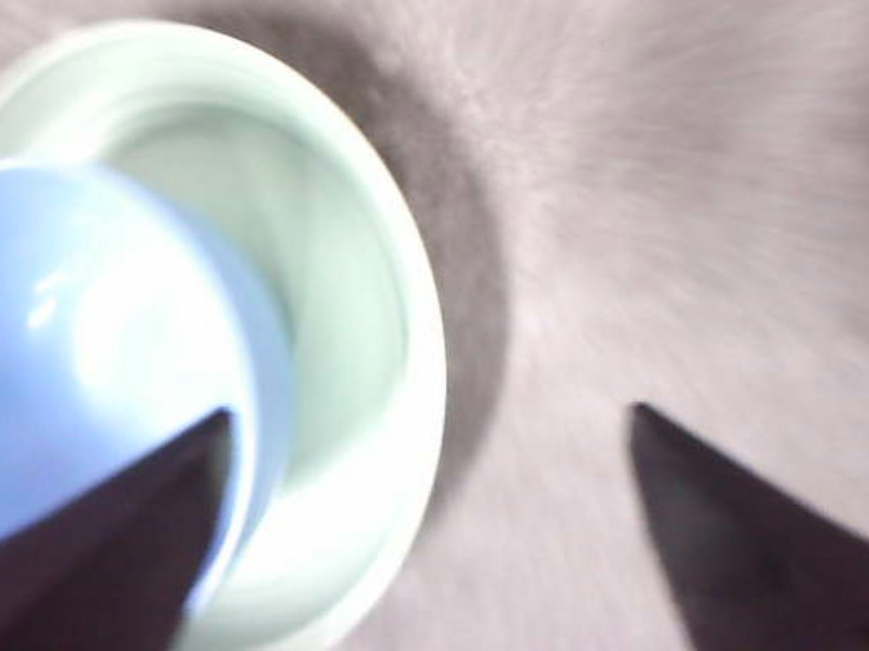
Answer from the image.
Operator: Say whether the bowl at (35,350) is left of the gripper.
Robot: yes
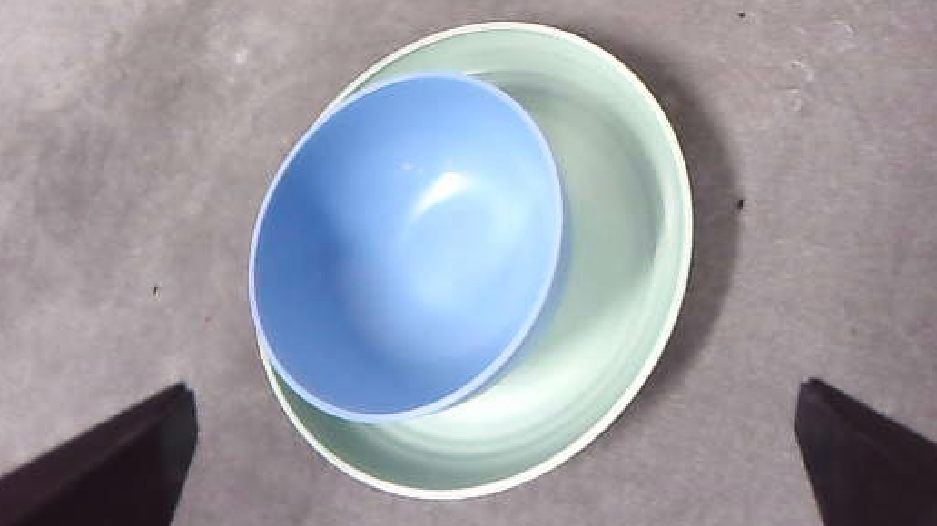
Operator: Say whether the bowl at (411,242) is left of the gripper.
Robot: yes
